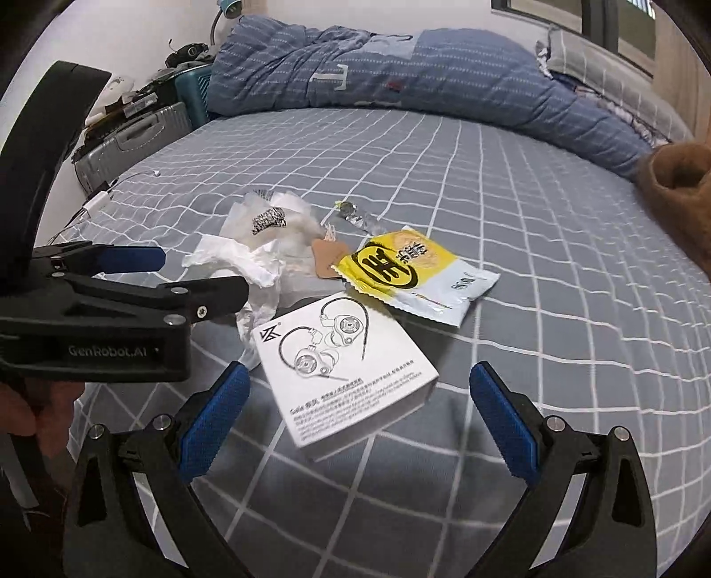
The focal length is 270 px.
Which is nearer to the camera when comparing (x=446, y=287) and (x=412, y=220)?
(x=446, y=287)

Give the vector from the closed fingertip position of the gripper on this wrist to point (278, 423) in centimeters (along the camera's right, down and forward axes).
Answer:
(-4.7, 3.8, 0.6)

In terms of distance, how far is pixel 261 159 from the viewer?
0.406m

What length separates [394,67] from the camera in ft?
1.802

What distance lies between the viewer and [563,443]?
0.175 feet

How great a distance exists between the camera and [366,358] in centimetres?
12.2

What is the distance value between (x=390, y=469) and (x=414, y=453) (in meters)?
0.015

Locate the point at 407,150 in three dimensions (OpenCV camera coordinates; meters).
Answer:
(0.076, -0.233, 0.413)

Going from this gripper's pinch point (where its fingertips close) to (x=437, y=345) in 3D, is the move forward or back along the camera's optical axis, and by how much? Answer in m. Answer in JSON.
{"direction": "forward", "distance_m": 0.035}

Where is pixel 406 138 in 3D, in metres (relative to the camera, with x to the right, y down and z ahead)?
(0.087, -0.294, 0.468)

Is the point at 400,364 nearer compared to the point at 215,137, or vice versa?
the point at 400,364

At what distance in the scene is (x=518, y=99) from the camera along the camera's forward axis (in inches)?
19.22

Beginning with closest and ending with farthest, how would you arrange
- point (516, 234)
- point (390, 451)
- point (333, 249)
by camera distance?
point (390, 451), point (333, 249), point (516, 234)

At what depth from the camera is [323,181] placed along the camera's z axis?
0.324m

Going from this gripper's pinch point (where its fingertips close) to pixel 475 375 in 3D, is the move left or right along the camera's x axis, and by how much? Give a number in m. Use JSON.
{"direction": "right", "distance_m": 0.047}

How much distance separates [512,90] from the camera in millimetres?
479

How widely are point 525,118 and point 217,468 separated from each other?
0.853 meters

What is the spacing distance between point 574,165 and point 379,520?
73.1 cm

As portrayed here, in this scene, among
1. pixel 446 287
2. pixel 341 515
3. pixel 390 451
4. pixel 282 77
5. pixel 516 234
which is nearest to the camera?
pixel 341 515

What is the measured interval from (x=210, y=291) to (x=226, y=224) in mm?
107

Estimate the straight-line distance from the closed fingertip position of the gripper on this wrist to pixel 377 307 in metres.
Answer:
0.032

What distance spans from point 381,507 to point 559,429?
90 mm

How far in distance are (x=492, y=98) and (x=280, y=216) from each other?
0.673 metres

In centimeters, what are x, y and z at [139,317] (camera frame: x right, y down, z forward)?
(-7.6, 0.9, 7.1)

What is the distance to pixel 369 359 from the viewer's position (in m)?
0.122

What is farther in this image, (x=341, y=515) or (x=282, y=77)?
(x=282, y=77)

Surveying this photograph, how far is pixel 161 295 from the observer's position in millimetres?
79
